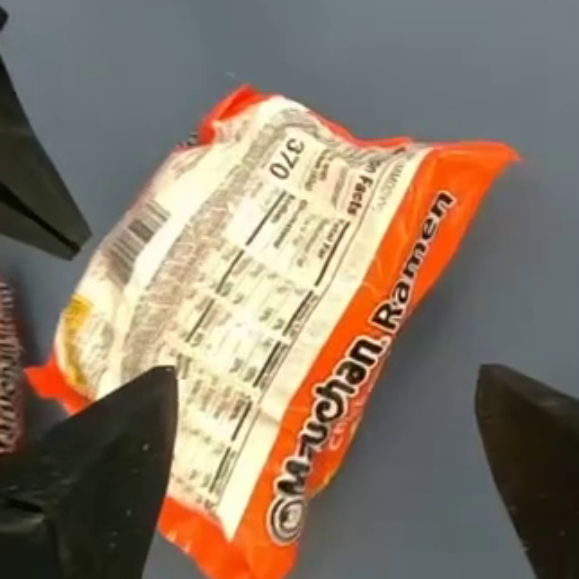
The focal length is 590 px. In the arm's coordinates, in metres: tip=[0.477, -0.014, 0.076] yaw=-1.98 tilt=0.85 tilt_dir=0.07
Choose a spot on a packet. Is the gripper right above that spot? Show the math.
Packet: pixel (276, 254)
Where the gripper would land: (440, 439)
Error right in the image ≈ -0.028 m
Error up in the image ≈ 0.045 m
Image right, in the arm's axes = (cos(yaw), sin(yaw)) = (cos(-1.98), sin(-1.98)) = (-0.398, -0.917)
Image up, in the arm's axes = (-sin(yaw), cos(yaw)) = (0.917, -0.398)
Move = error right · image right + error up · image up = -0.028 · (-0.398, -0.917) + 0.045 · (0.917, -0.398) = (0.052, 0.008) m
Target = tip + move = (0.477, -0.014) + (0.052, 0.008) = (0.529, -0.006) m
Length of the move = √(0.052² + 0.008²) = 0.053 m
Lined up (within 0.02 m)? 0.053 ≥ 0.02, so no
